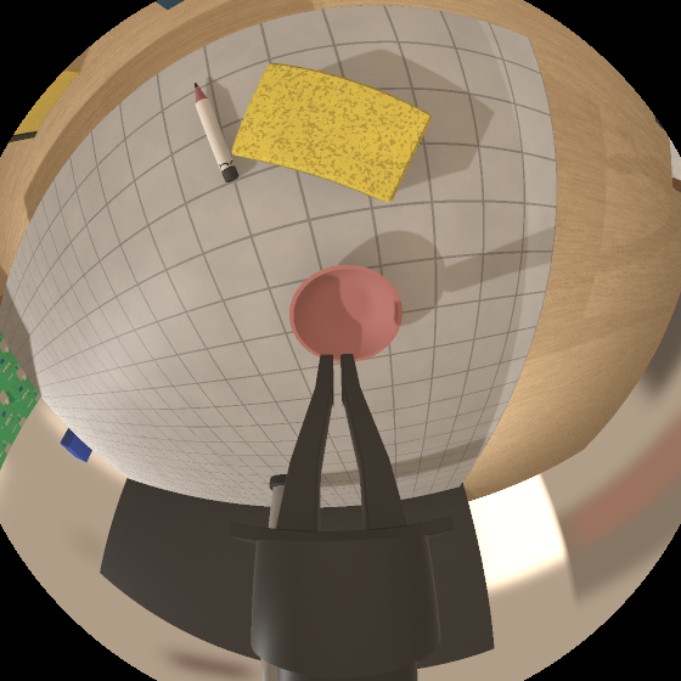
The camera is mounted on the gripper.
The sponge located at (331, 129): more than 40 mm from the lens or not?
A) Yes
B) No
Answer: A
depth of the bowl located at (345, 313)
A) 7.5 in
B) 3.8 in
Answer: A
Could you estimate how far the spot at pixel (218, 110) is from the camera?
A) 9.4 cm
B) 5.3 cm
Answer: A
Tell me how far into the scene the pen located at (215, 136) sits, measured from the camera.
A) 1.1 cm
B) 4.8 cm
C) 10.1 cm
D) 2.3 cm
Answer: C
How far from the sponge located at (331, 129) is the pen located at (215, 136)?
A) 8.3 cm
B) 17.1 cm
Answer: A
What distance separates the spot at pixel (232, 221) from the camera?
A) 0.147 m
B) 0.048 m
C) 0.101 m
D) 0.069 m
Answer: A
